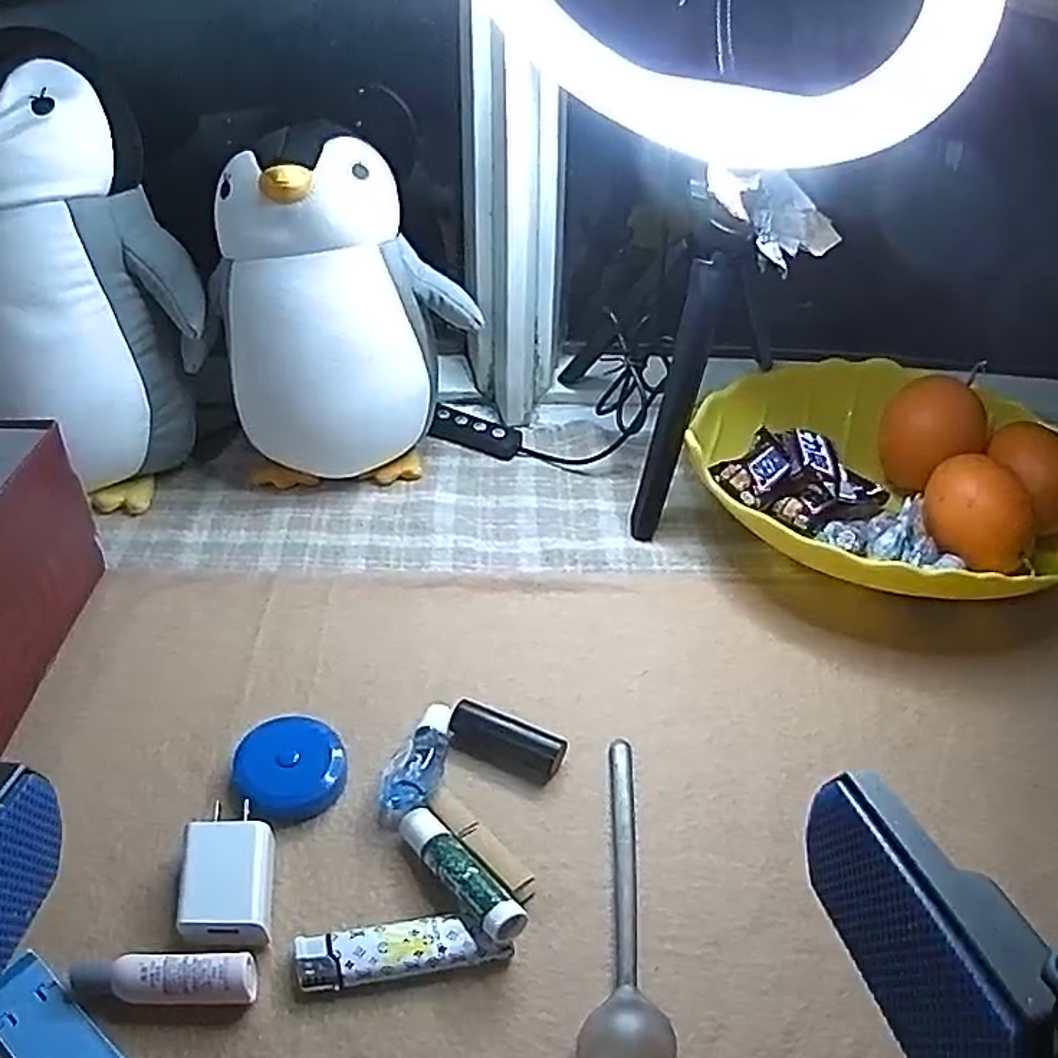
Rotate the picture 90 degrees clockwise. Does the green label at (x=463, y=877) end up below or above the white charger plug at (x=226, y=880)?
below
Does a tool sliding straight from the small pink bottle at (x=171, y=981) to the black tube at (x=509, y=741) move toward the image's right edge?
yes
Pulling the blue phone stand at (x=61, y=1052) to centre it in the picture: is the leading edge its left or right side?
right
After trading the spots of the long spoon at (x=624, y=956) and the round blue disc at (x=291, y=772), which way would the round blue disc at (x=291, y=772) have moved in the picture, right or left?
right
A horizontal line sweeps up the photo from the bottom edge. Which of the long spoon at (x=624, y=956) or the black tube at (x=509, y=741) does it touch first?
the long spoon
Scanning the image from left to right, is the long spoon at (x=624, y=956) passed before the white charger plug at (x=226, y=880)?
no
